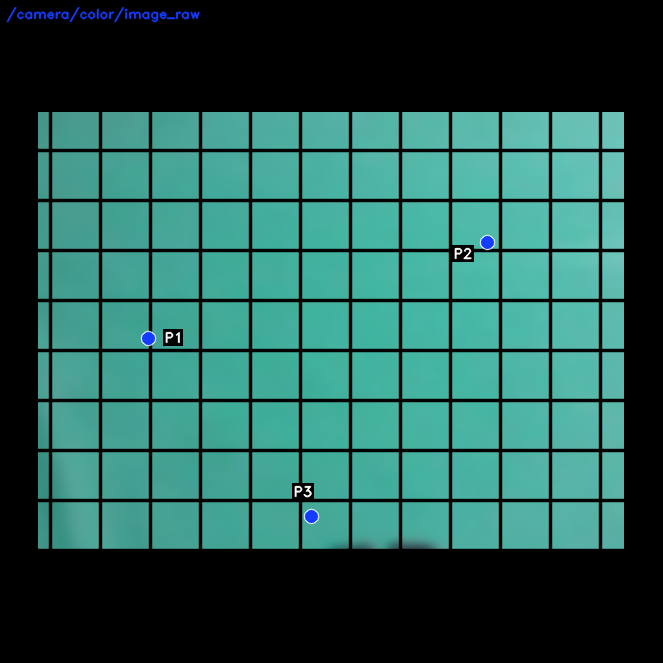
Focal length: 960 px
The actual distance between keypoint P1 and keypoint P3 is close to 113 millimeters.
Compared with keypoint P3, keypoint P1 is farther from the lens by 76 millimeters.
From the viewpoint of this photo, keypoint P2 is 404 millimeters away.
